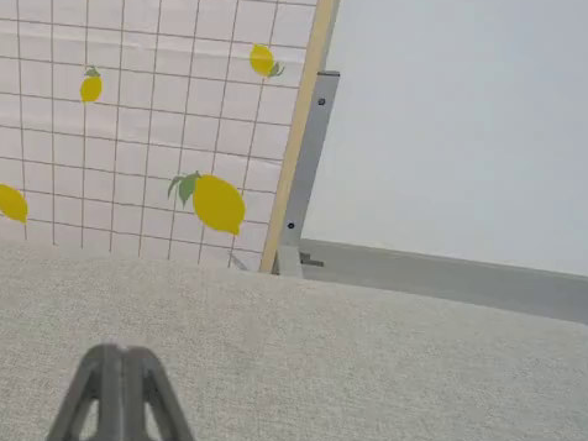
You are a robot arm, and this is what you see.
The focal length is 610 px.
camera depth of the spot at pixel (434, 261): 1208 millimetres
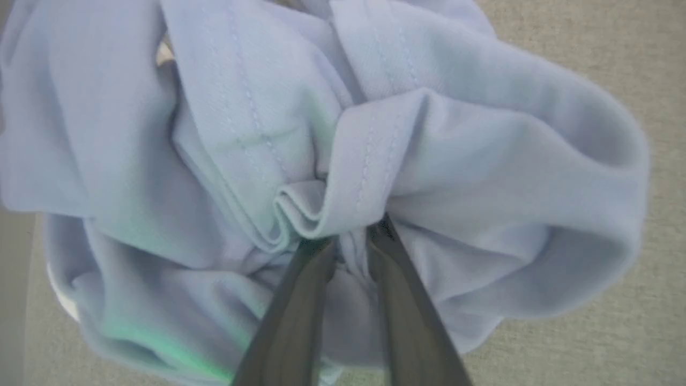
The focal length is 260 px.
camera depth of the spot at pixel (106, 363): 141 millimetres
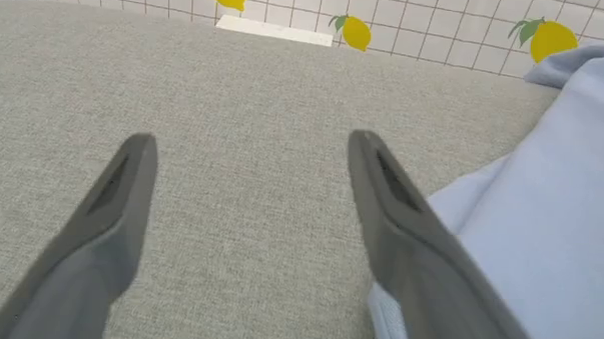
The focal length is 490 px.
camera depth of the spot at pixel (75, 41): 353 millimetres
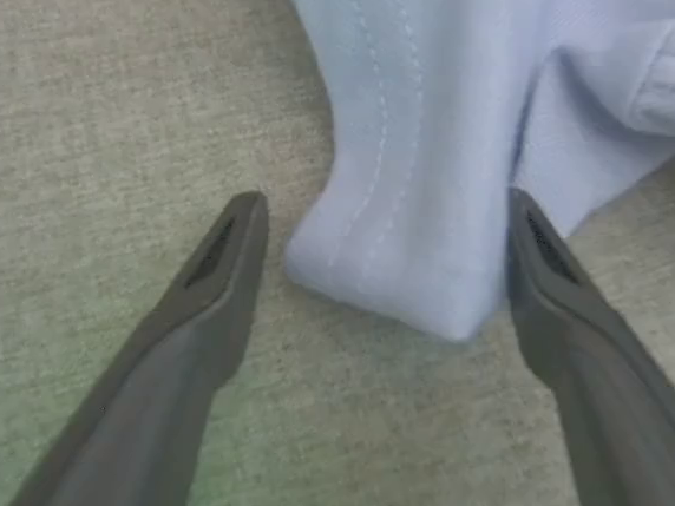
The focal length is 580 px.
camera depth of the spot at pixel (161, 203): 102 millimetres
